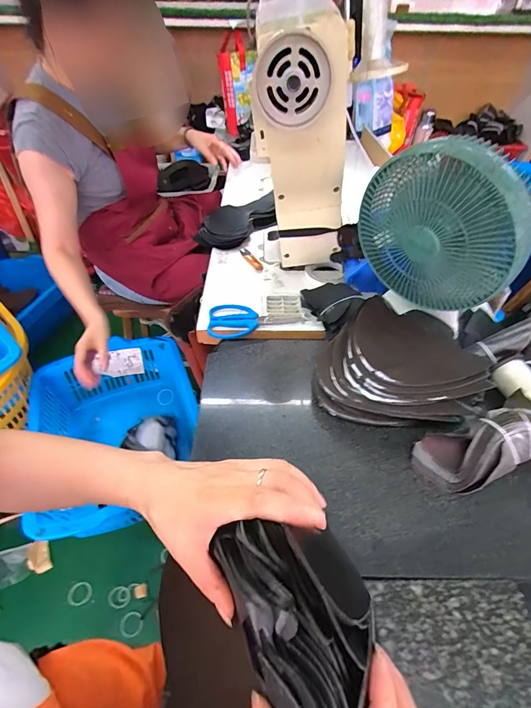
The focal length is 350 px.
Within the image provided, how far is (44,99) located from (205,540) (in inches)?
49.63

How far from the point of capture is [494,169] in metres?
0.389

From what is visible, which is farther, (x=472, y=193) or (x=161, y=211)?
(x=161, y=211)

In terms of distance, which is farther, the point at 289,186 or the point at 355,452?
the point at 289,186

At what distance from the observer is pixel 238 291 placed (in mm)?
752

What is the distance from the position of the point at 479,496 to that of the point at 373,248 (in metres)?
0.390

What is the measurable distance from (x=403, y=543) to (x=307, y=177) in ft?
1.972

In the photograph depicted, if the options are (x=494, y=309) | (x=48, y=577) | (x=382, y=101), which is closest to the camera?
(x=494, y=309)

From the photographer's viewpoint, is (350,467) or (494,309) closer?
(350,467)

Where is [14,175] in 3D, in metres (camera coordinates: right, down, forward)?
(-1.581, -1.127, 2.204)

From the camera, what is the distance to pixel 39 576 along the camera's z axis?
3.489ft

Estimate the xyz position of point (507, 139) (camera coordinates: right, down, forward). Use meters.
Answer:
(1.189, -1.055, 1.721)

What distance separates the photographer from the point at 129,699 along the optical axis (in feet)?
1.215

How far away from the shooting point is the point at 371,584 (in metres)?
0.359

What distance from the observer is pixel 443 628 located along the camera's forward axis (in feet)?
1.099

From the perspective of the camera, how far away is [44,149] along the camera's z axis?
2.978 feet

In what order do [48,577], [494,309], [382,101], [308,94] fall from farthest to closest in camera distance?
[382,101] → [48,577] → [494,309] → [308,94]

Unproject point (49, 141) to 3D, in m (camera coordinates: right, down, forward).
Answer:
(-0.542, -0.532, 0.878)

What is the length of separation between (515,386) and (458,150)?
1.069ft

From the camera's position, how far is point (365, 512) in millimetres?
413

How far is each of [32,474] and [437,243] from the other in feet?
1.712

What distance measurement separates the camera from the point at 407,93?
1.684 m

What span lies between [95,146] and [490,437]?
1.081m
